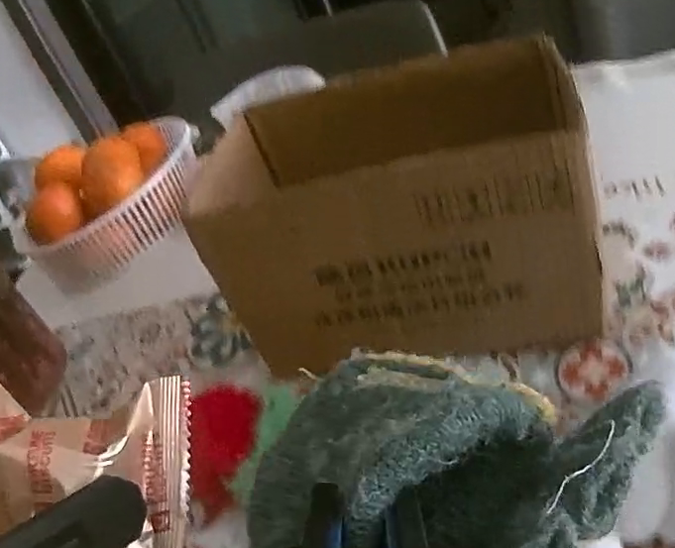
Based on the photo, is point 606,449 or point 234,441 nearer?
point 606,449

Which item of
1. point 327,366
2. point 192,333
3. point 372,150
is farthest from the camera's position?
point 192,333

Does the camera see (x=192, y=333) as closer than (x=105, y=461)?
No

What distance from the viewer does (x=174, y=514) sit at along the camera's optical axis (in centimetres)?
14.6

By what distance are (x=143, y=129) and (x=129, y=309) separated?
277 mm

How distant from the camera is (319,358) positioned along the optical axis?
1.355 ft

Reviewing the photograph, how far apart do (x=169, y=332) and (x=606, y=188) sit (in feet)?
1.320

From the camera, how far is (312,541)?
0.091 metres

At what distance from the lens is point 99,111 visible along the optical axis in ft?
5.905

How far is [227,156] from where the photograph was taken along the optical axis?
0.422m

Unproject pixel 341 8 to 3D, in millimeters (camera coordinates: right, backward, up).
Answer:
(7, -1625, 757)

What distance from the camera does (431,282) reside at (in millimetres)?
350

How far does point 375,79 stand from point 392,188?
146mm

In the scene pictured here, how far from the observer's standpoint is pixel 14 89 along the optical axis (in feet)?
5.546

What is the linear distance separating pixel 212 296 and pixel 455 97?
0.925 ft

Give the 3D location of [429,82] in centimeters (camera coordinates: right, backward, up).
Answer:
(6.4, -41.4, 13.6)

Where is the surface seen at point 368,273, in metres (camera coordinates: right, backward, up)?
(0.018, -0.352, 0.001)

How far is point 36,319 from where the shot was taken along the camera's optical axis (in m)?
0.552

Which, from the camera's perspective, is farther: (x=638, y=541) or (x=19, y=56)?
(x=19, y=56)

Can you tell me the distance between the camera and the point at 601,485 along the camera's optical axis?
5.17 inches

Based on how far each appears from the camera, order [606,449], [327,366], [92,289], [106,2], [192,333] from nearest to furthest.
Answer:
[606,449] → [327,366] → [192,333] → [92,289] → [106,2]

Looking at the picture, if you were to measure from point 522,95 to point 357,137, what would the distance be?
0.126 meters

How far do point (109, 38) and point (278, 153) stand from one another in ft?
4.996
